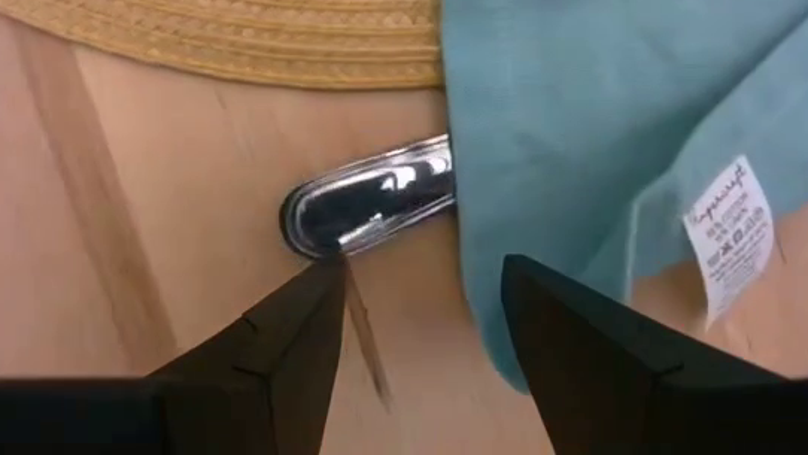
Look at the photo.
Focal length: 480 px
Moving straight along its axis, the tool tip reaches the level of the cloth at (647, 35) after 27 mm.
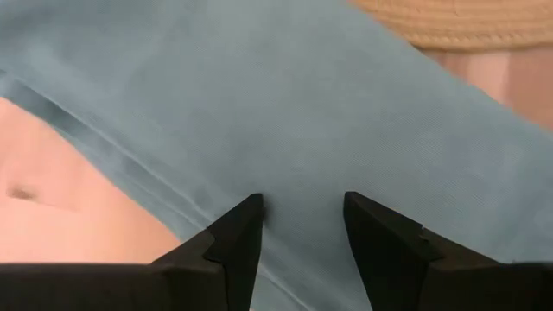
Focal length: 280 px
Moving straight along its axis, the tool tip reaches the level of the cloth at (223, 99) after 23 mm.
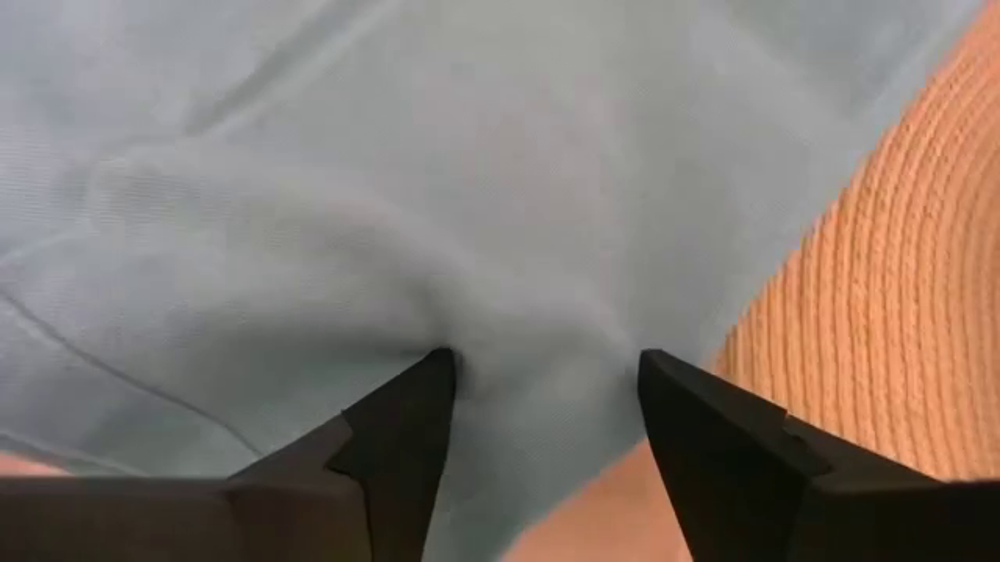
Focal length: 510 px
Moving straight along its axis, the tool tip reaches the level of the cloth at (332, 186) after 15 mm.
